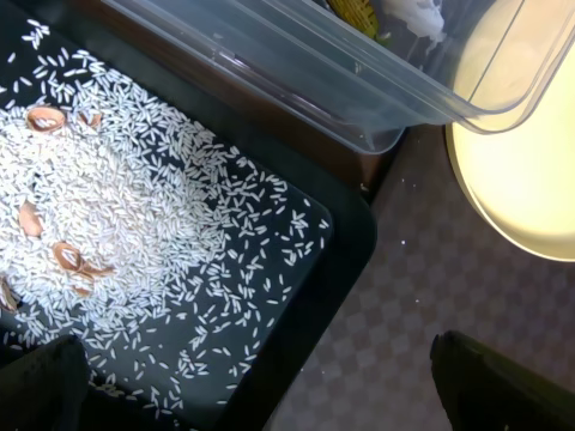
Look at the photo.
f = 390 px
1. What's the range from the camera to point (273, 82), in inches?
9.0 in.
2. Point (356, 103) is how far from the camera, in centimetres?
20.7 cm.
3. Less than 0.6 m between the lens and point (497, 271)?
Yep.
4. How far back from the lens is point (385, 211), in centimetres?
25.5 cm.
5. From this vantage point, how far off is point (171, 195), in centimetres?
22.3 cm.
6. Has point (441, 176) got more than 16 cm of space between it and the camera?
Yep.
